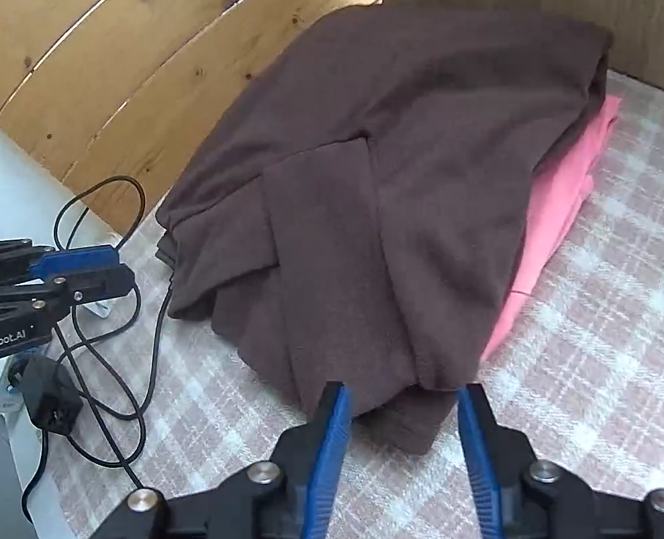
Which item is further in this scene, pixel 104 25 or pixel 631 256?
pixel 104 25

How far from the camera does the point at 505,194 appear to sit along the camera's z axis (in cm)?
17.6

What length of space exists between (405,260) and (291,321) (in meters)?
0.07

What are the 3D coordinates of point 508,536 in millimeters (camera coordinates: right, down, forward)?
(29, 47, 57)

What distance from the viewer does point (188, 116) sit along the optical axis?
361 millimetres

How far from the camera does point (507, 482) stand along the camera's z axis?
2.68 inches

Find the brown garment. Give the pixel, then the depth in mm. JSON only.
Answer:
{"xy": [375, 188], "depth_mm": 202}

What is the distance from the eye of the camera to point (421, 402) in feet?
0.57

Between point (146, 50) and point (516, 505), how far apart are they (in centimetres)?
39.9

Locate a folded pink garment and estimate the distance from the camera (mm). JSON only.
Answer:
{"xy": [563, 202], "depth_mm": 194}

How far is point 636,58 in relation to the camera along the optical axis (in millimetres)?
222

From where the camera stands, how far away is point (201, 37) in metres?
0.33

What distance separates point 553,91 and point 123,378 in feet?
1.22

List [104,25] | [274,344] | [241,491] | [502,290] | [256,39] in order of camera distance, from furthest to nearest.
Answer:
[256,39]
[104,25]
[274,344]
[502,290]
[241,491]

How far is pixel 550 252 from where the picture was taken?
0.19 metres

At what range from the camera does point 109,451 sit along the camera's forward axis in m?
0.28

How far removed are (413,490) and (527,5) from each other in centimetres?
36.3

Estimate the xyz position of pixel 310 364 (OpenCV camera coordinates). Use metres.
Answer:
(-0.011, 0.044, 0.189)

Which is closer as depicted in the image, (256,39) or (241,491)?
(241,491)
